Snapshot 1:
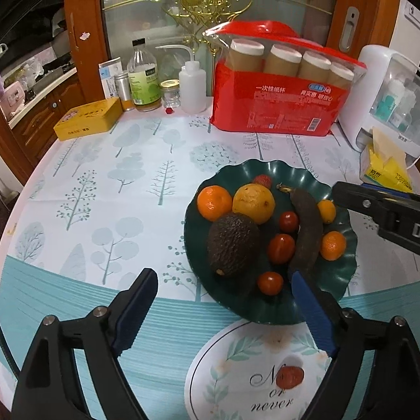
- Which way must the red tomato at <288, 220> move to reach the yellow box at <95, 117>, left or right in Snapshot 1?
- Left
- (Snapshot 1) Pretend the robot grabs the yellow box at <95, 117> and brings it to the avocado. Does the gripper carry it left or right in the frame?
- Right
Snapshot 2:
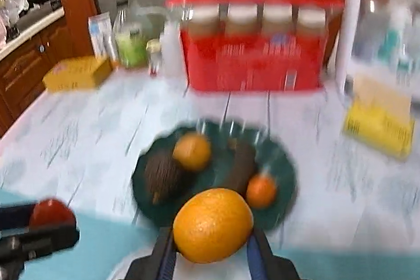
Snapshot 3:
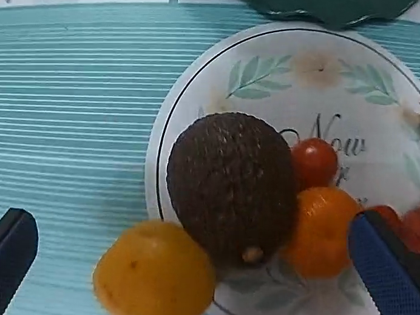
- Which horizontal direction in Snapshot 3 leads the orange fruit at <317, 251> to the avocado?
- Left
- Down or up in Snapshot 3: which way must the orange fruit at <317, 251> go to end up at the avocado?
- Up
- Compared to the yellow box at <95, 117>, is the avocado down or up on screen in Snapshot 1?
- Down
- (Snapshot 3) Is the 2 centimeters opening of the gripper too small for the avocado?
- Yes
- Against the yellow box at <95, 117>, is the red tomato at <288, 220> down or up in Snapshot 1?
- Down
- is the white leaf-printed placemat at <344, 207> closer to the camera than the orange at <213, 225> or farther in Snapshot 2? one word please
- Farther
